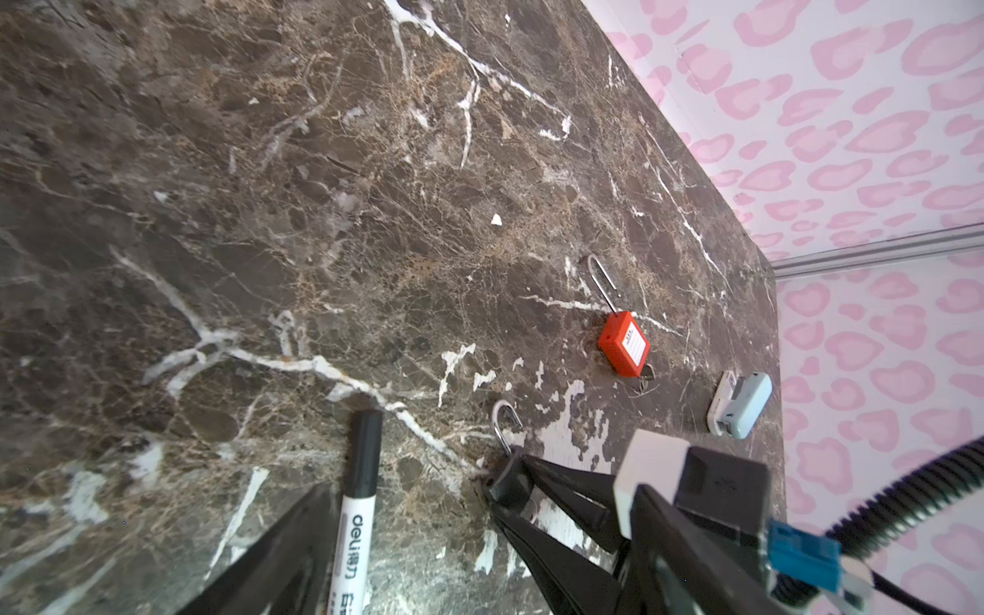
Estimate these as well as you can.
Q1. does the red padlock fall within 20 inches of gripper tips
Return a boolean.
A1. true

